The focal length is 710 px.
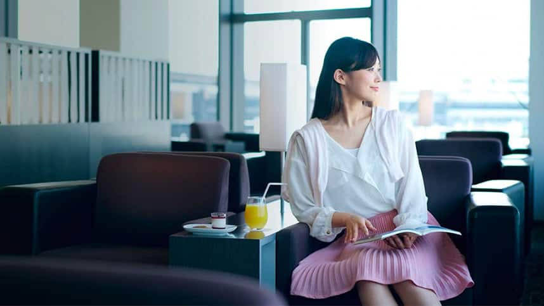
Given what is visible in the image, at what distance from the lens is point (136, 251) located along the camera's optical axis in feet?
8.67

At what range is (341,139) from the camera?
2543mm

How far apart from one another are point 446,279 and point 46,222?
1.50 m

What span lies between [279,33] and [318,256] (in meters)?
6.96

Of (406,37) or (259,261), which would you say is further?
(406,37)

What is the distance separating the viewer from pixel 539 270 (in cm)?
425

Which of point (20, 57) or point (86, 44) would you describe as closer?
point (20, 57)

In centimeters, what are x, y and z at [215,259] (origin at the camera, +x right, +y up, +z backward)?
(-18, -33, -219)

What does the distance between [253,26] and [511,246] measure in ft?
23.8

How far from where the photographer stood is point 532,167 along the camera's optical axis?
4.95 meters

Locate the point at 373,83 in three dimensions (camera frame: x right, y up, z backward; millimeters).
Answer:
(367, 249, -2555)

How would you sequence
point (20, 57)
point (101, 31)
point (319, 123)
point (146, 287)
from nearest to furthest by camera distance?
point (146, 287)
point (319, 123)
point (20, 57)
point (101, 31)

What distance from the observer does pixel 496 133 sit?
5988 millimetres

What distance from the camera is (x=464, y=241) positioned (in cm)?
267

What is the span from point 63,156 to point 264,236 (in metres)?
2.83

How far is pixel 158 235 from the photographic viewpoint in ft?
9.11

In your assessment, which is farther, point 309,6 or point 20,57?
point 309,6

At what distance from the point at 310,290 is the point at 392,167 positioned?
526 mm

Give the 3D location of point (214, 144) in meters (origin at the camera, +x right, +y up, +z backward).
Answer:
(-0.60, 0.09, -7.36)

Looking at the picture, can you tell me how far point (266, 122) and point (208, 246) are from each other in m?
0.97

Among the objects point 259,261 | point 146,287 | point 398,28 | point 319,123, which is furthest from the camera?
point 398,28

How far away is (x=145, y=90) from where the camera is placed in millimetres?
5559

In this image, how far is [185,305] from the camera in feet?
2.11
